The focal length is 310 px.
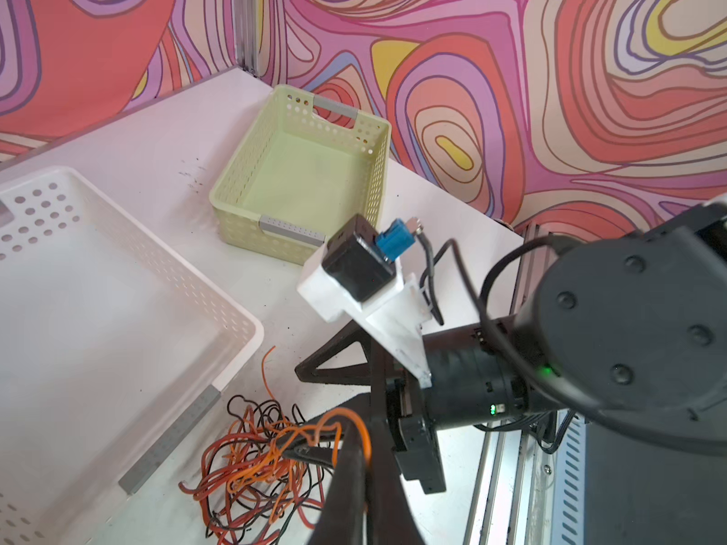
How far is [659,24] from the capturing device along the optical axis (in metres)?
0.398

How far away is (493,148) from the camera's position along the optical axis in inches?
23.32

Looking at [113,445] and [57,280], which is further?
[57,280]

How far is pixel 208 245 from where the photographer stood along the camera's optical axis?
420 millimetres

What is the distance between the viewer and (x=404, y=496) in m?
0.066

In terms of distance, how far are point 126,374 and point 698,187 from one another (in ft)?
2.749

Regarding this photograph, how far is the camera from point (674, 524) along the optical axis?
38.7 centimetres

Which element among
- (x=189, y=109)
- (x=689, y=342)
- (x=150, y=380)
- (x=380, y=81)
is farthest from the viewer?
(x=380, y=81)

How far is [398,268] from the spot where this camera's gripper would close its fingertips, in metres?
0.086

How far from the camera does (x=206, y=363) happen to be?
340mm

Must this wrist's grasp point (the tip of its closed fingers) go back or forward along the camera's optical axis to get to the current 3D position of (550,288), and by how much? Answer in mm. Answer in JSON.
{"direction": "forward", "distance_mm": 25}

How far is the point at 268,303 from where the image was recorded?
15.67 inches

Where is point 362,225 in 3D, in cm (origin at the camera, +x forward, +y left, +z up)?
(15.5, 0.0, 2.3)

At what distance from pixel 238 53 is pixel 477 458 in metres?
0.862

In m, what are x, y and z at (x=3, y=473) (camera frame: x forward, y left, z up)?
(0.255, 0.300, -0.157)

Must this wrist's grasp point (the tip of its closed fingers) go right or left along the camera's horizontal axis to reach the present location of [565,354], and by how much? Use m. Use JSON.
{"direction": "right", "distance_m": 0.075}

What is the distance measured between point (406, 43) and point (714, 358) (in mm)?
608

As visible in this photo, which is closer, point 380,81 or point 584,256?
point 584,256

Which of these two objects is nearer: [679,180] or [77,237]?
[77,237]

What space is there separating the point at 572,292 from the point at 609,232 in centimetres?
63.1

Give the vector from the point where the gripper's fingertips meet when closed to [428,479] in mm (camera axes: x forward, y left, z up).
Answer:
(80, -38, -61)

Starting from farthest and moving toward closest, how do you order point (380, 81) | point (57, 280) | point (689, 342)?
1. point (380, 81)
2. point (57, 280)
3. point (689, 342)

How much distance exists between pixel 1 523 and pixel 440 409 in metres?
0.313

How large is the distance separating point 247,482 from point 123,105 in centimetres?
60.9

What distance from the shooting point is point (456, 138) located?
0.613 m

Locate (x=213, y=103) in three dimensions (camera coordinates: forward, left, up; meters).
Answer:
(0.582, 0.289, 0.306)

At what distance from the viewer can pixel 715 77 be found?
40.7cm
